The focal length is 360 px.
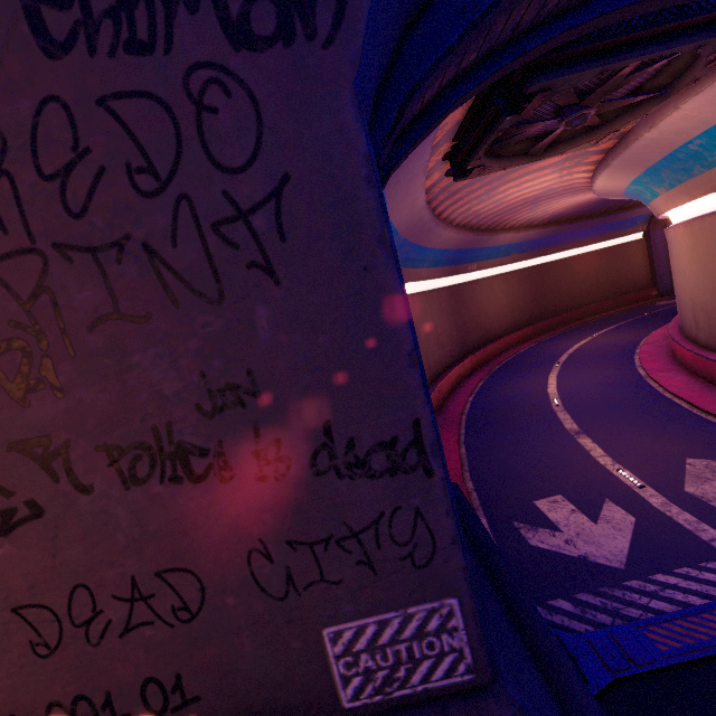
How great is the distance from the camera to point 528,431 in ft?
55.6

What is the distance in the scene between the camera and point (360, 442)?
2.17 m

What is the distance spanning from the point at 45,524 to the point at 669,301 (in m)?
54.4

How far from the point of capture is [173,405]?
2.12 meters

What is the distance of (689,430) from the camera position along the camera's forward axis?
1356 centimetres

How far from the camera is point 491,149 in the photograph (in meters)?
11.5

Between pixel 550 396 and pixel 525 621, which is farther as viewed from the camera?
pixel 550 396

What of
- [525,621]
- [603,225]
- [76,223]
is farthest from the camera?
[603,225]

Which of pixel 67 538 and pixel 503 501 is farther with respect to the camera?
pixel 503 501

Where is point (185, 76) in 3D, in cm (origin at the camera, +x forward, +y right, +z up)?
(192, -93, 151)

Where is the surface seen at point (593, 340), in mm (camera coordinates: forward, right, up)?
(31531, 20742, 1527)

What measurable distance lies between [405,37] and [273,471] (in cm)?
508

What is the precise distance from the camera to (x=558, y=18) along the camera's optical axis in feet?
20.4

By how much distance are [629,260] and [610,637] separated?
50745mm

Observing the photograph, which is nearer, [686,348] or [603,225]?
[686,348]

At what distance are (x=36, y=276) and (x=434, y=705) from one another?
3.64m

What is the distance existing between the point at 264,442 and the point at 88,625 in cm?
165

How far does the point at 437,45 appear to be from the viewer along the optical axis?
4277mm

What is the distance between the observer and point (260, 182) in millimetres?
1986

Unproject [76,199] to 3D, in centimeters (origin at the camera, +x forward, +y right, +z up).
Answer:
(198, -155, 87)

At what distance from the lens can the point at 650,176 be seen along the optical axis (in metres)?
16.8

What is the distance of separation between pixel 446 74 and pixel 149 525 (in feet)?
23.3

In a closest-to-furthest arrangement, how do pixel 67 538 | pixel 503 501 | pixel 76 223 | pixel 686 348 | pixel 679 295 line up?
pixel 76 223 → pixel 67 538 → pixel 503 501 → pixel 686 348 → pixel 679 295
